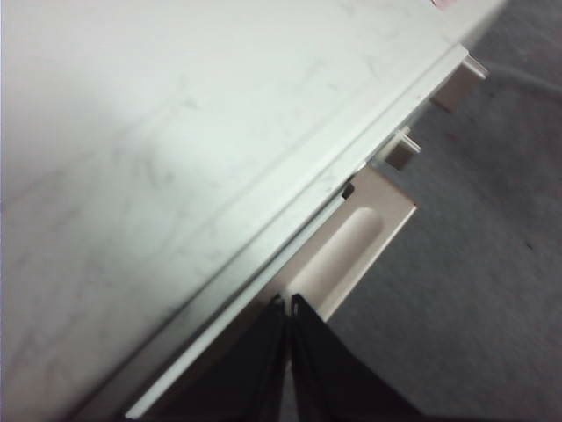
(1) How far does the camera sit from the spot at (272, 65)?
[1] 14.6 cm [2] 28.0 cm
Solution: 1
(2) depth check: the handle at (360, 238) vs the spot at (38, 188), which is farther
[1] the spot at (38, 188) [2] the handle at (360, 238)
Solution: 2
(3) Estimate the true distance between the handle at (360, 238) and the spot at (272, 65).
[1] 15.0 cm [2] 32.0 cm [3] 7.0 cm
Solution: 3
(4) How far is the spot at (52, 211) located from the spot at (70, 301)?
[1] 4.8 cm [2] 1.4 cm [3] 2.6 cm
Solution: 3
(5) please estimate depth for the spot at (52, 211)
[1] 6.1 cm [2] 11.1 cm
Solution: 2
(6) What's the distance from my viewpoint to the spot at (91, 216)?
[1] 11.3 cm [2] 7.5 cm [3] 16.9 cm
Solution: 1
(7) What's the z-distance of the spot at (267, 112) from the camera?
[1] 6.5 cm [2] 29.0 cm [3] 13.7 cm
Solution: 3
(8) Find the distance between the spot at (335, 127) and the camera.
[1] 119.9 cm [2] 14.0 cm [3] 58.6 cm [4] 28.6 cm
Solution: 2
